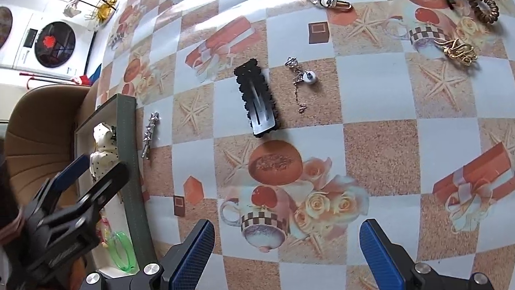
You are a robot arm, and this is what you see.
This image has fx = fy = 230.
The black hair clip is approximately 2.9cm in width.
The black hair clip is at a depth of 20.8cm.
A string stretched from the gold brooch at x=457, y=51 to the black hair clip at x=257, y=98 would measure 20.4cm.
